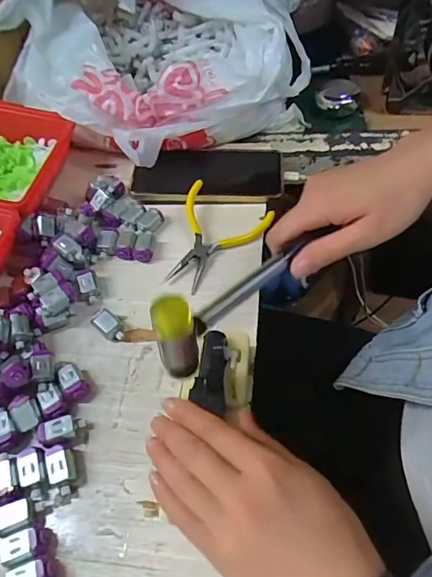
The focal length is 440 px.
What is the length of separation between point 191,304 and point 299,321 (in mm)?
272

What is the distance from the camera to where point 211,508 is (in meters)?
0.244

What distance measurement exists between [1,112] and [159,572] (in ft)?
1.613

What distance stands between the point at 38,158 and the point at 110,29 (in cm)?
25.4

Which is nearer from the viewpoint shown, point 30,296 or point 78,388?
point 78,388

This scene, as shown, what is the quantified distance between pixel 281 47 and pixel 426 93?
0.199 m

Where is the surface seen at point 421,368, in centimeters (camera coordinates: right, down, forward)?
(15.4, 6.0, 32.9)

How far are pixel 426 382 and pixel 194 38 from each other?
510mm

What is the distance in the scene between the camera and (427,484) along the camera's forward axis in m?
0.318

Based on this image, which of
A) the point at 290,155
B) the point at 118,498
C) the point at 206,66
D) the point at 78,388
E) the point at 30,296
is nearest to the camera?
the point at 118,498

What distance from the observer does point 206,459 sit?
0.258 m

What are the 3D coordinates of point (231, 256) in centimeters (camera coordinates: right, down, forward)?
(1.5, -3.1, 42.4)

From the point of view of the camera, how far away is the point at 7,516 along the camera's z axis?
29.4 cm

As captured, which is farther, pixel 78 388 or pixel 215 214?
pixel 215 214

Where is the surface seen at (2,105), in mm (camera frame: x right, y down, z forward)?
(-244, -209, 501)

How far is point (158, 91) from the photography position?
17.96 inches

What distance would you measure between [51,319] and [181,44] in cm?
42.2

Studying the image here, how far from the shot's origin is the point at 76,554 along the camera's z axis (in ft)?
0.949

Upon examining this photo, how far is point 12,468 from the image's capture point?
0.313 meters

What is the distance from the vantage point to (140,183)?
0.532 m

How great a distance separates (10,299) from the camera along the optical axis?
40.3 cm

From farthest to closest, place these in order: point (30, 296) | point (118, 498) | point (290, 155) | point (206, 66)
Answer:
point (290, 155)
point (206, 66)
point (30, 296)
point (118, 498)

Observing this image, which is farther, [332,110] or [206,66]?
[332,110]
